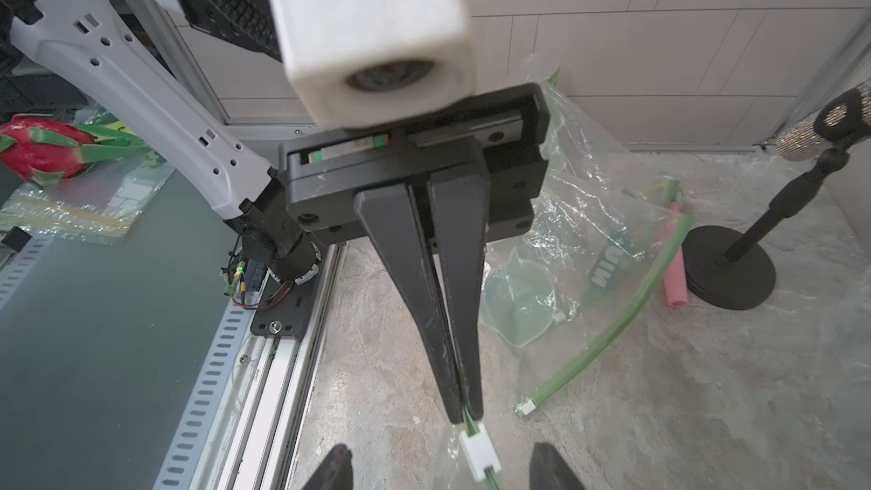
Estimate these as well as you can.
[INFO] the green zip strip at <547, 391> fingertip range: 33 cm
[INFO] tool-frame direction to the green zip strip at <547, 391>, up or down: down
